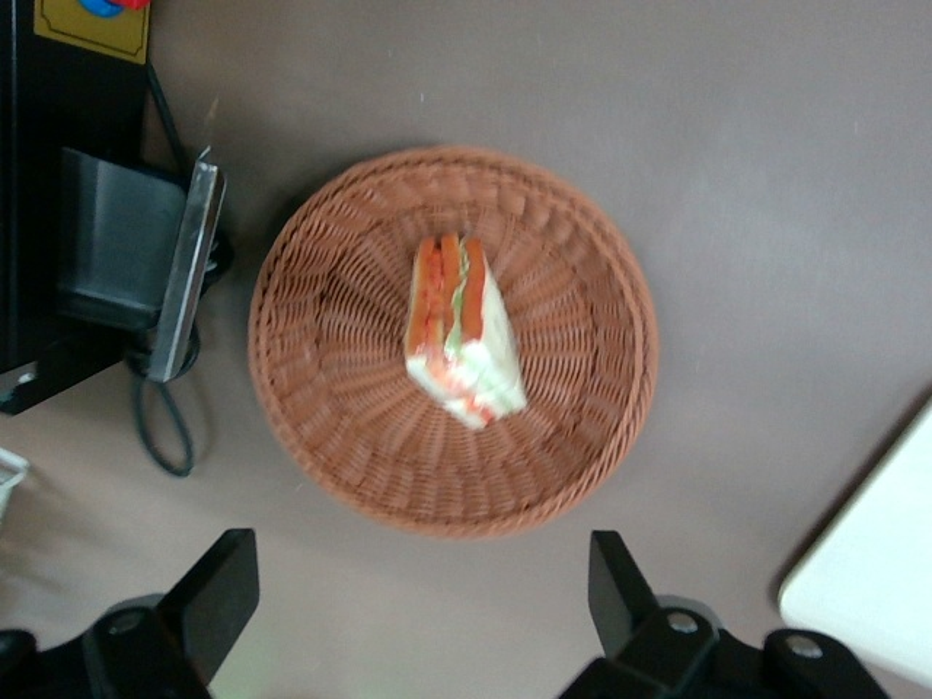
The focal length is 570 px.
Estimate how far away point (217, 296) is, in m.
0.456
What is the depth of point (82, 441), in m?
0.509
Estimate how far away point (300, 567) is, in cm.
54.0
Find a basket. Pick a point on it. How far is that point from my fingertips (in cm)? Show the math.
Where the fingertips would meet: at (428, 538), depth ≈ 16.3 cm
Basket: at (584, 436), depth ≈ 43.8 cm
Ahead = object depth − fingertip depth = 43.8 − 16.3 = 27.5 cm
Right of the fingertips ≈ 10.1 cm
Down from the fingertips ≈ 0.9 cm
Total distance = √(ahead² + right² + down²) = √(27.5² + 10.1² + 0.9²) = 29.3 cm
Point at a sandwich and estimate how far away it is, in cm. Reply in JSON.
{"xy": [462, 332], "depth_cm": 32.0}
